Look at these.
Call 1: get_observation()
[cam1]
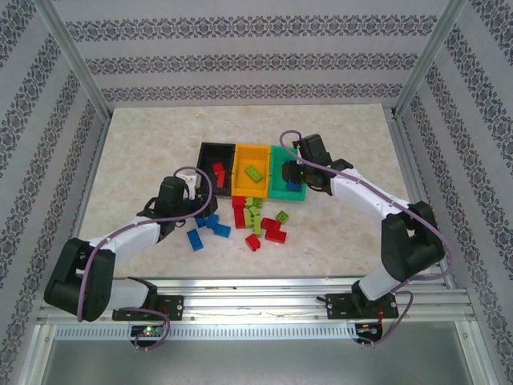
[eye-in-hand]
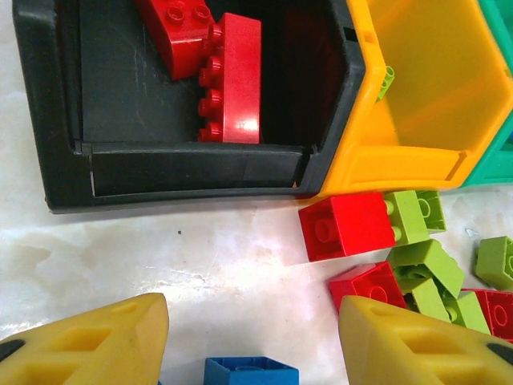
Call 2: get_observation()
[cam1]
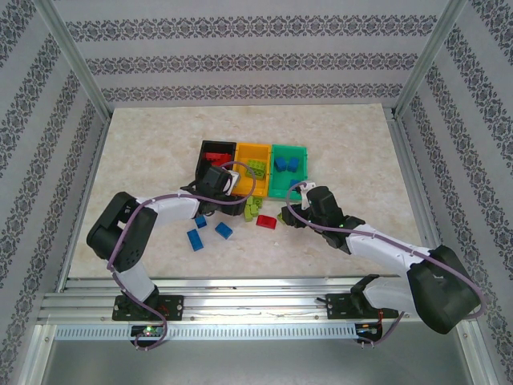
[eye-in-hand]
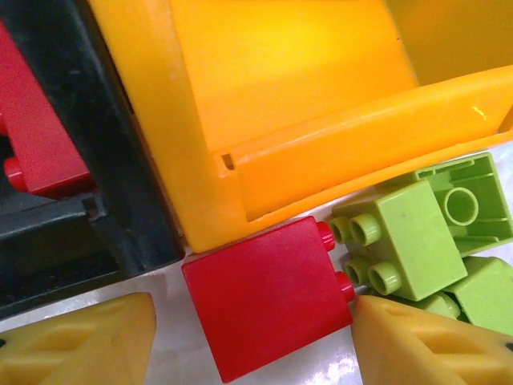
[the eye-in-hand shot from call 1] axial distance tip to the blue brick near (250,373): 0.4 inches
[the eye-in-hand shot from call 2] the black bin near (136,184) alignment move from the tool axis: Left by 0.9 inches; up by 1.9 inches
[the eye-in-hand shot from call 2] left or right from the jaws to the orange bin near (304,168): Right
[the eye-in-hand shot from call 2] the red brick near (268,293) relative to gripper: Right by 0.2 inches; up by 0.5 inches; back by 0.2 inches
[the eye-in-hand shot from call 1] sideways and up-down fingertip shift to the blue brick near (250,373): Left by 0.0 inches; down by 1.8 inches
